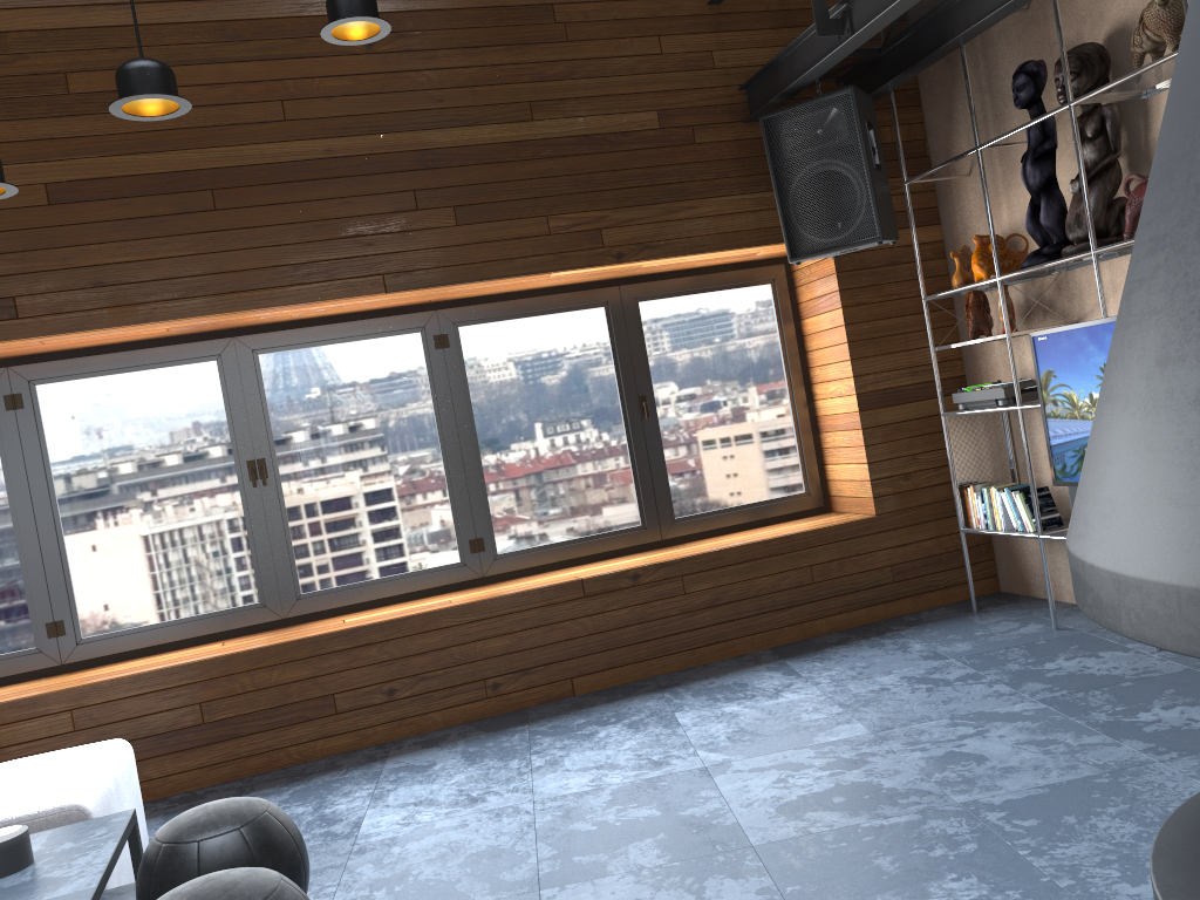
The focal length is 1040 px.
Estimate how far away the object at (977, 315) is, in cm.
493.1
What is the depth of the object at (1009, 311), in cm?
474.0
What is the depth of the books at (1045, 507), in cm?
468.8
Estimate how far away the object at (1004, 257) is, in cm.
470.3
